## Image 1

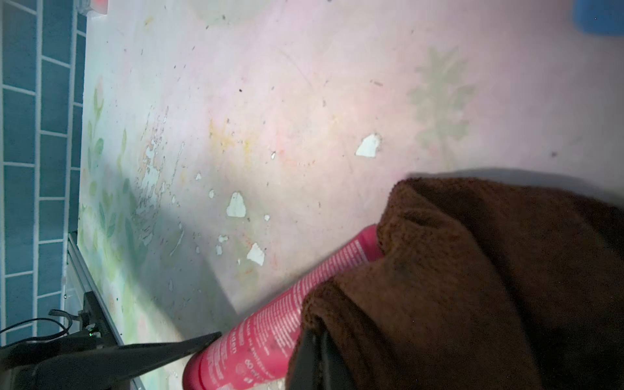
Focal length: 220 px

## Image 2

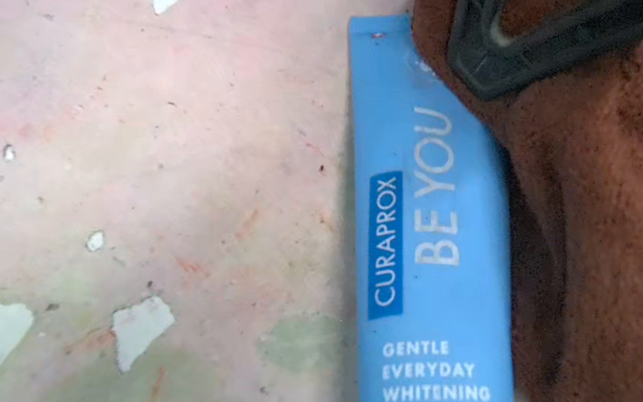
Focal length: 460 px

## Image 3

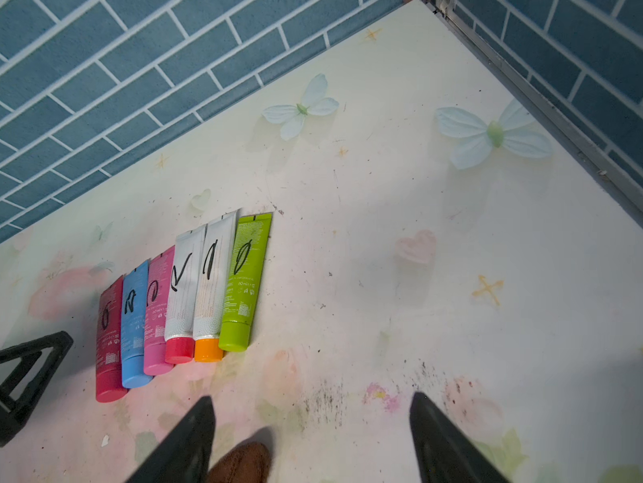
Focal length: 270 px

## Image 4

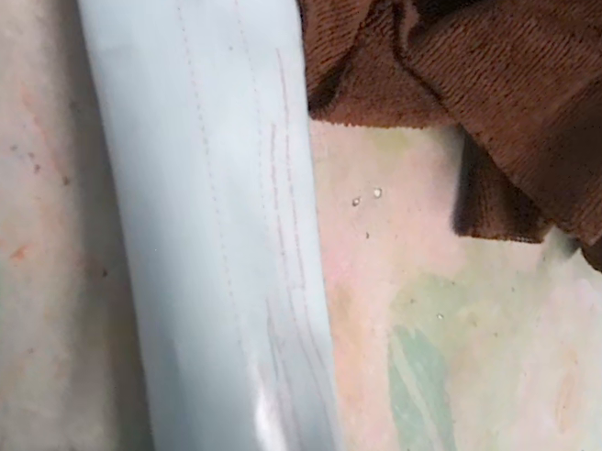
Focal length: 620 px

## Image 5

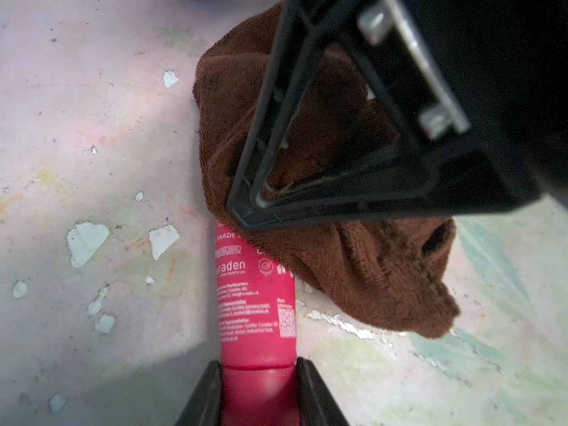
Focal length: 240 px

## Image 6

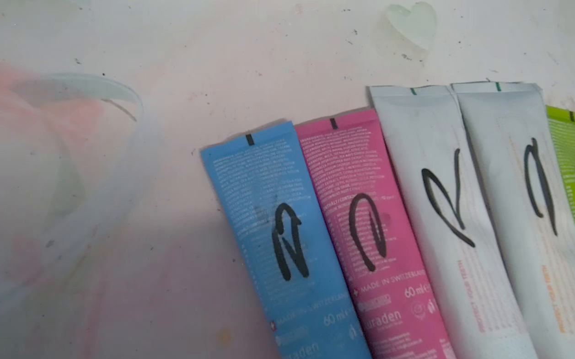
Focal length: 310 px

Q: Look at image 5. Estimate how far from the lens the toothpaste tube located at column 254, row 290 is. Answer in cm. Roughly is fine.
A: 9
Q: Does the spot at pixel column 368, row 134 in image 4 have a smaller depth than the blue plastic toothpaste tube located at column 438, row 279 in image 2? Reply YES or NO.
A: NO
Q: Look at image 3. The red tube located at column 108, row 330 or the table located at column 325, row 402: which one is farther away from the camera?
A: red tube
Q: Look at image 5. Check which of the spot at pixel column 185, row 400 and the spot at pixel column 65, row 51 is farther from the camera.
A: spot at pixel column 65, row 51
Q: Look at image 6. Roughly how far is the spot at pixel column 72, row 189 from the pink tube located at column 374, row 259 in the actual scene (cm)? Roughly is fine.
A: 13
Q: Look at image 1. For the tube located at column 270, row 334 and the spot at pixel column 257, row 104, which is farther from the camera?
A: spot at pixel column 257, row 104
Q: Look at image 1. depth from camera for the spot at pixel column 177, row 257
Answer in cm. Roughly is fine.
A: 21
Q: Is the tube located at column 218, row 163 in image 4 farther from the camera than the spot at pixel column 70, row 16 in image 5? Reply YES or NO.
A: NO
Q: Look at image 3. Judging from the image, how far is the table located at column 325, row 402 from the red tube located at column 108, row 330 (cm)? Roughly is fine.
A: 29
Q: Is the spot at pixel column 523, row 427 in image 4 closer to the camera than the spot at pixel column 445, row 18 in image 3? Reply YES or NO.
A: YES
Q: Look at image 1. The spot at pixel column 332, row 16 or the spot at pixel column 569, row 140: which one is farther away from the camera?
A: spot at pixel column 332, row 16
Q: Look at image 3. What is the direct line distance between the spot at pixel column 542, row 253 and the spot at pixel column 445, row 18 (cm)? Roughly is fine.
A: 35
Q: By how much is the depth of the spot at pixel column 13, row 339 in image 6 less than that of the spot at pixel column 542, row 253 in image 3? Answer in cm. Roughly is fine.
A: 13
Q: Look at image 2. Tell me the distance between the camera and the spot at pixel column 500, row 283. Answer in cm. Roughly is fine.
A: 9
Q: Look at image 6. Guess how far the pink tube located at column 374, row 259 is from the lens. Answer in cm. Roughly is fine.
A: 12
